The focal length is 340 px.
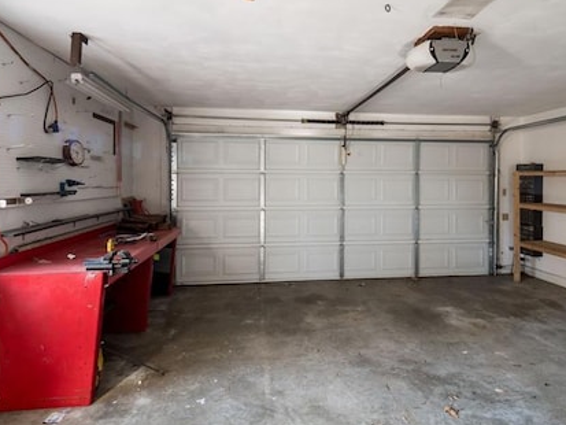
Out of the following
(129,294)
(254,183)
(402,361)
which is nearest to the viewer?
(402,361)

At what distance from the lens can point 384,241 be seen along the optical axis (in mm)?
5370

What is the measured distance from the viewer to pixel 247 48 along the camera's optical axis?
281cm

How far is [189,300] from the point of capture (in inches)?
180

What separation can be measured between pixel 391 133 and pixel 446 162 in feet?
3.39

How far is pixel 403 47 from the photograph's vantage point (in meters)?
2.63

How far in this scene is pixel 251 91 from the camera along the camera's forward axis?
4113 mm

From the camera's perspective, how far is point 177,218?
17.1 ft

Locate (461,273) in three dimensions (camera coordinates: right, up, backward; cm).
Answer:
(298, -101, -545)

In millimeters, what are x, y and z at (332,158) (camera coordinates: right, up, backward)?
(793, 839, -5253)

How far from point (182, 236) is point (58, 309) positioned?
2.86 m

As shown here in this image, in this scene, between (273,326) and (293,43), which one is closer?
(293,43)

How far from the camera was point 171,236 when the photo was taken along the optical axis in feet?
13.4

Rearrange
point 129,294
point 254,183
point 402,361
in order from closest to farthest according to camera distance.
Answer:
point 402,361 < point 129,294 < point 254,183

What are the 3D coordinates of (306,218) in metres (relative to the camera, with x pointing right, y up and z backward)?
(0.39, -0.09, -5.32)

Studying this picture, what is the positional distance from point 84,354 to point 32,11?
7.28 feet

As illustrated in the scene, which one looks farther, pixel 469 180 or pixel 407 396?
pixel 469 180

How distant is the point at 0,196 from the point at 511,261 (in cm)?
651

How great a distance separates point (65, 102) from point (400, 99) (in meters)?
3.64

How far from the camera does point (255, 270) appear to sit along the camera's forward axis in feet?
17.4

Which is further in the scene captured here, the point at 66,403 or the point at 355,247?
the point at 355,247

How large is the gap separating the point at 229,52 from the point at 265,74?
24.4 inches

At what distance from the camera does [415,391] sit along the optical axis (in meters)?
2.40
